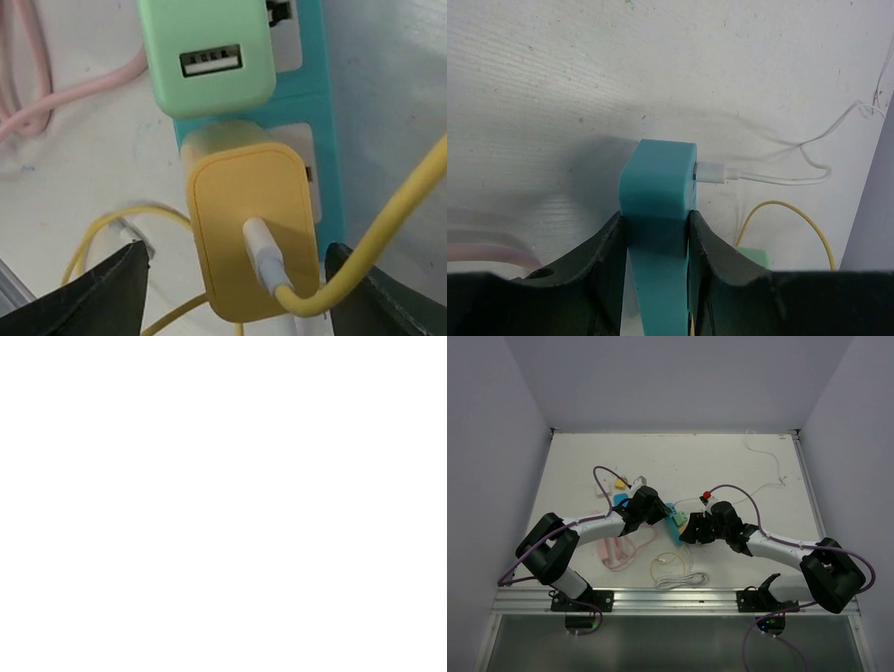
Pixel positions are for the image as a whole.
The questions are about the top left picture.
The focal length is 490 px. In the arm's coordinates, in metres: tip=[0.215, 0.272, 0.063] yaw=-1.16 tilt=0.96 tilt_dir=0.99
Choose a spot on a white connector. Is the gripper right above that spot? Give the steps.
White connector: pixel (268, 257)
Where the gripper would land: (319, 229)
Gap right in the image ≈ 0.035 m (as if seen from straight overhead; perspective puts the point's pixel left of the landing spot)
Gap up in the image ≈ 0.011 m (as if seen from straight overhead; perspective puts the point's pixel below the landing spot)
Image right, in the arm's axes = (cos(yaw), sin(yaw)) = (cos(-1.16), sin(-1.16)) = (0.399, -0.917)
Image up, in the arm's axes = (-sin(yaw), cos(yaw)) = (0.917, 0.399)
Move = gap right × image right + gap up × image up = 0.035 × (0.399, -0.917) + 0.011 × (0.917, 0.399) = (0.024, -0.028) m
Target = tip + move = (0.215, 0.272) + (0.024, -0.028) = (0.239, 0.244) m
Length of the move = √(0.024² + (-0.028)²) = 0.037 m
Lined up (within 0.02 m)? 0.037 ≥ 0.02, so no
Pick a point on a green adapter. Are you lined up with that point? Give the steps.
Green adapter: pixel (203, 10)
Where the gripper would land: (319, 229)
Gap right in the image ≈ 0.023 m (as if seen from straight overhead; perspective puts the point's pixel left of the landing spot)
Gap up in the image ≈ 0.061 m
Image right, in the arm's axes = (cos(yaw), sin(yaw)) = (cos(-1.16), sin(-1.16)) = (0.399, -0.917)
Image up, in the arm's axes = (-sin(yaw), cos(yaw)) = (0.917, 0.399)
Move = gap right × image right + gap up × image up = 0.023 × (0.399, -0.917) + 0.061 × (0.917, 0.399) = (0.065, 0.003) m
Target = tip + move = (0.215, 0.272) + (0.065, 0.003) = (0.280, 0.275) m
Length of the move = √(0.065² + 0.003²) = 0.065 m
Lined up (within 0.02 m)? 0.065 ≥ 0.02, so no
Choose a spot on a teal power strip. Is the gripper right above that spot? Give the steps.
Teal power strip: pixel (302, 94)
Where the gripper would land: (319, 229)
Gap right in the image ≈ 0.018 m (as if seen from straight overhead; perspective puts the point's pixel left of the landing spot)
Gap up in the image ≈ 0.048 m
Image right, in the arm's axes = (cos(yaw), sin(yaw)) = (cos(-1.16), sin(-1.16)) = (0.399, -0.917)
Image up, in the arm's axes = (-sin(yaw), cos(yaw)) = (0.917, 0.399)
Move = gap right × image right + gap up × image up = 0.018 × (0.399, -0.917) + 0.048 × (0.917, 0.399) = (0.051, 0.003) m
Target = tip + move = (0.215, 0.272) + (0.051, 0.003) = (0.266, 0.275) m
Length of the move = √(0.051² + 0.003²) = 0.051 m
Lined up (within 0.02 m)? 0.051 ≥ 0.02, so no
